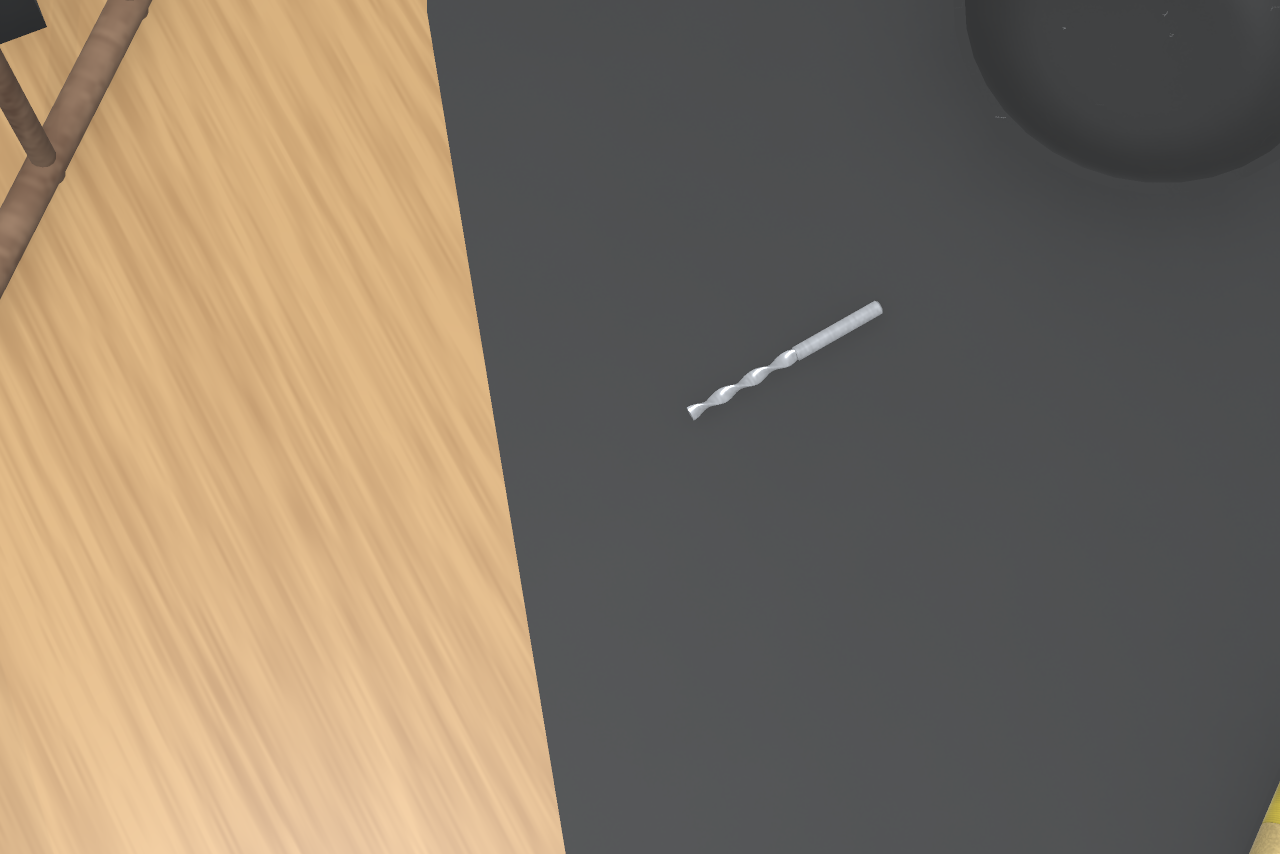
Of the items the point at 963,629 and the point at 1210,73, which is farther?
the point at 1210,73

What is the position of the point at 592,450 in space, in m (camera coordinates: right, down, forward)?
(-0.012, 0.006, 0.601)

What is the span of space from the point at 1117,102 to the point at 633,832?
0.229 m

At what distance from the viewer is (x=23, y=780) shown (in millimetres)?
575

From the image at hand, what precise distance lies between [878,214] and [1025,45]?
62mm

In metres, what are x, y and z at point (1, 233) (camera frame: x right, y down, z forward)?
(-0.162, -0.049, 0.607)

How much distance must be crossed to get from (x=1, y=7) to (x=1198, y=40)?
31.4cm

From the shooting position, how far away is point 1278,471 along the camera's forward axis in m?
0.600

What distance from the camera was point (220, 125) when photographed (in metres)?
0.630

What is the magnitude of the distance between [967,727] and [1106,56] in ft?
0.604

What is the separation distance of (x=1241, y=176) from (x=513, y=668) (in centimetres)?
22.1

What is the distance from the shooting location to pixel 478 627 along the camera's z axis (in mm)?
587

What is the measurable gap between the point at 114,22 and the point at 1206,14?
28.8 centimetres

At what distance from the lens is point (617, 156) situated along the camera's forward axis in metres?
0.627

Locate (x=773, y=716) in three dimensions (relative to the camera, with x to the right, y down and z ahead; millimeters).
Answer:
(32, 70, 580)

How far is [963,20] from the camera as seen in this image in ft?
2.031

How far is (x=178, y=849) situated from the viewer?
22.42 inches

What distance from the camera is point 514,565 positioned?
1.943 ft

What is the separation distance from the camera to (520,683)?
58.3 centimetres

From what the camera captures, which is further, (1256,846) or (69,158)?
(69,158)
